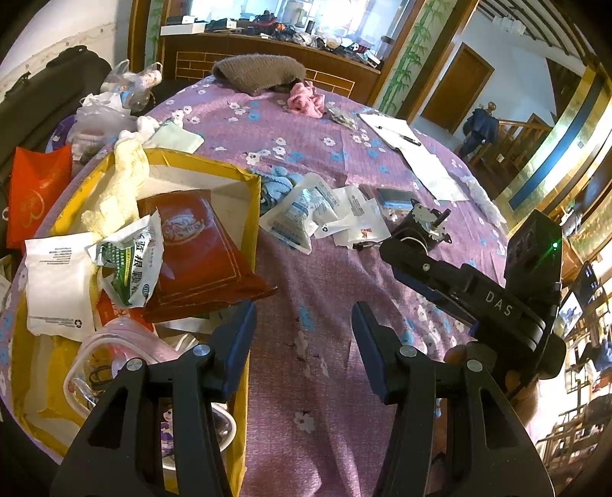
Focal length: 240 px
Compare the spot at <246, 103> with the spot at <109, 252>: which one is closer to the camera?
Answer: the spot at <109, 252>
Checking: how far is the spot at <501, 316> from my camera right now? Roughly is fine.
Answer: 93 mm
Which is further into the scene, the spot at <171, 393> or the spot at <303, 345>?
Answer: the spot at <303, 345>
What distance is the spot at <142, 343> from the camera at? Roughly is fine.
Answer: 88 mm
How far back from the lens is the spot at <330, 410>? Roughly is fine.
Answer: 162 mm
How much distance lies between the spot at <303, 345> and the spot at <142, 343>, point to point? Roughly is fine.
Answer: 133 mm
